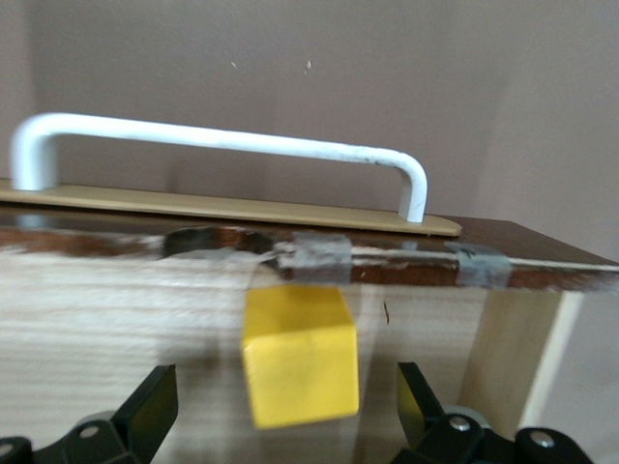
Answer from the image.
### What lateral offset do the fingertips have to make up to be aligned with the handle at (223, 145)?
2.4 cm left

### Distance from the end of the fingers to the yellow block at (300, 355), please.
1.4 cm

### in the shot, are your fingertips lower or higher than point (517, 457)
higher

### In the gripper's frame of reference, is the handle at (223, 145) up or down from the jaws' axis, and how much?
9.6 cm up

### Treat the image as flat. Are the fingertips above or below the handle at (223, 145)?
below

